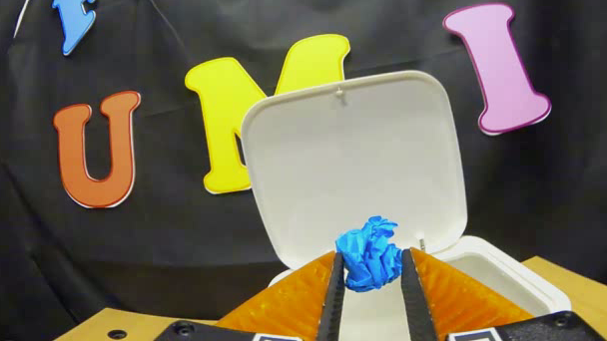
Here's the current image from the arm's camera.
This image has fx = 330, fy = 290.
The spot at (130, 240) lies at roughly 0.605 meters from the camera.
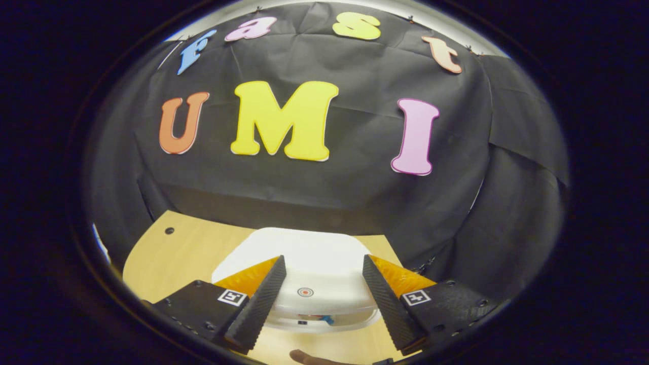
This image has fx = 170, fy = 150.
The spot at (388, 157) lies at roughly 0.522 meters from the camera.
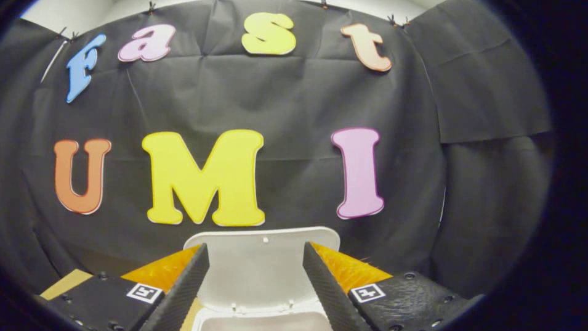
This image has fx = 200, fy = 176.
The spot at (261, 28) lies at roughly 0.545 meters from the camera.
